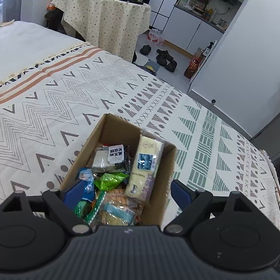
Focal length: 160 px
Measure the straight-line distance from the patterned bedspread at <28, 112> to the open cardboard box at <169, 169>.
about 37.4 cm
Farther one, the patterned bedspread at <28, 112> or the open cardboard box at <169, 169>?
the patterned bedspread
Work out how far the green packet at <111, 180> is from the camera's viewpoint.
about 26.8 cm
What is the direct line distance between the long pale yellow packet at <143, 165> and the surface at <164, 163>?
about 5.5 cm
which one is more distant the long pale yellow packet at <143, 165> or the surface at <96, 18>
the surface at <96, 18>
